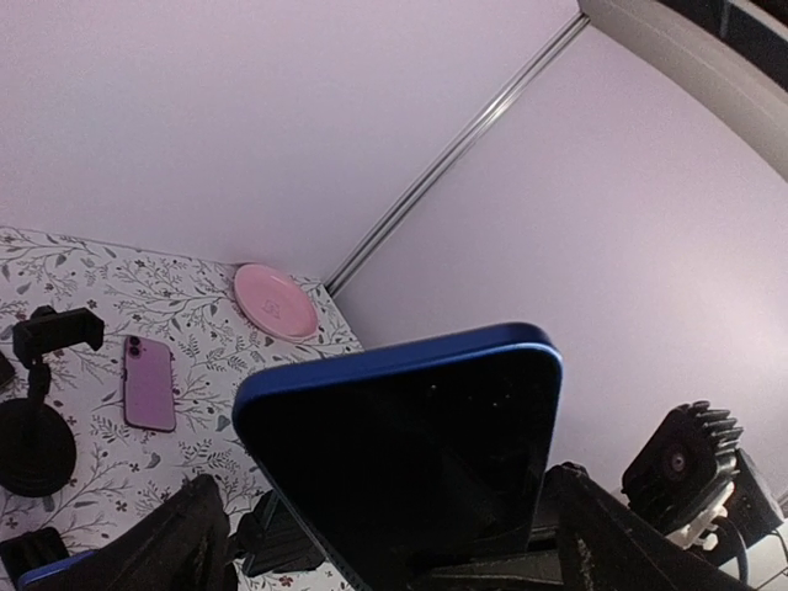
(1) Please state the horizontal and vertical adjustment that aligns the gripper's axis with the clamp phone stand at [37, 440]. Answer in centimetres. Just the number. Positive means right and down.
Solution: -36.5, 18.7
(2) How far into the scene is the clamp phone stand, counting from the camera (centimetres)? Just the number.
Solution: 31.0
